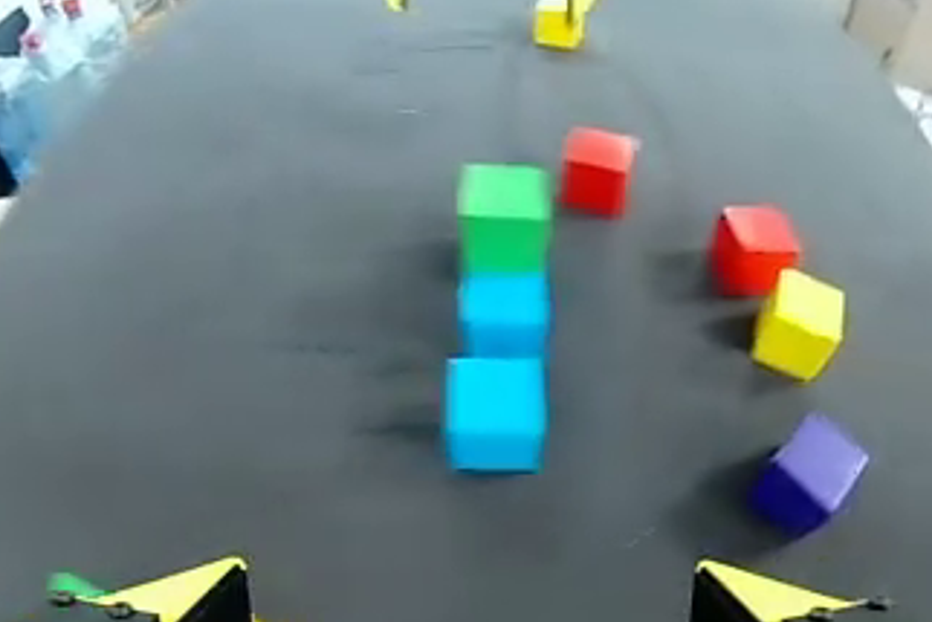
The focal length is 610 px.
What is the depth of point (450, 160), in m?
0.327
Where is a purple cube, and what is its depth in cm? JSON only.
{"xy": [803, 487], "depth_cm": 18.2}
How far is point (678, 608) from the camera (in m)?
0.188
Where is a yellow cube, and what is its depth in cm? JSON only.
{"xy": [803, 319], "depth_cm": 22.1}
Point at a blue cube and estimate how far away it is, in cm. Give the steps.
Position in the image: (493, 394)
Opposite edges: (496, 360), (496, 470)
Apparent size = 470 - 360 = 110 px
Actual size ~ 3.9 cm
Distance = focal length * actual size / apparent size = 610 * 3.9 / 110 = 21.6 cm
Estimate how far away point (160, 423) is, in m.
0.233
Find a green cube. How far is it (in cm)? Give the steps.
Position in the image: (502, 198)
Opposite edges: (505, 166), (505, 270)
Apparent size = 270 - 166 = 104 px
Actual size ~ 4.0 cm
Distance = focal length * actual size / apparent size = 610 * 4.0 / 104 = 23.5 cm
